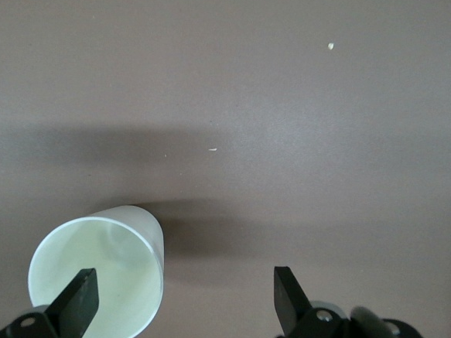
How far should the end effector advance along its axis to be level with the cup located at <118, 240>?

8.4 centimeters

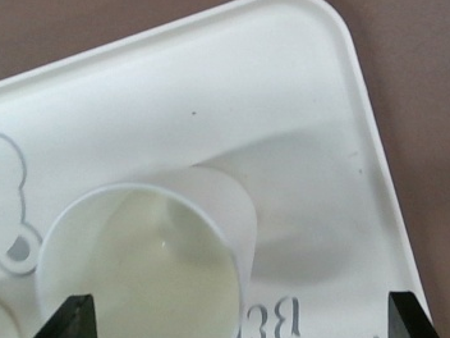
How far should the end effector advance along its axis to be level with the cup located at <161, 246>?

8.8 centimeters

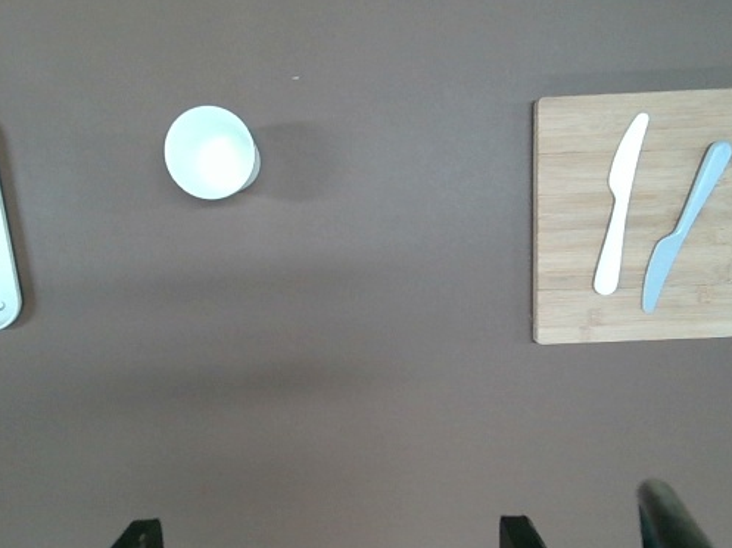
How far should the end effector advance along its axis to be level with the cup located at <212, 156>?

36.0 centimeters

